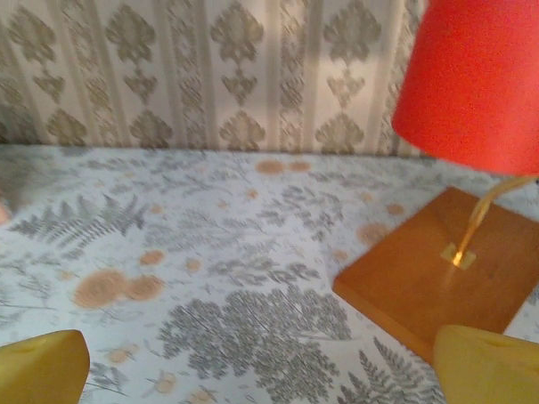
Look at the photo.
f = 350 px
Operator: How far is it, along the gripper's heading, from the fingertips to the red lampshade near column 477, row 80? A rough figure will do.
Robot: 7 centimetres
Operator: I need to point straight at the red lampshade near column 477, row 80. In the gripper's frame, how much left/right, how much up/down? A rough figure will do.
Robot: 8 centimetres right; 6 centimetres up
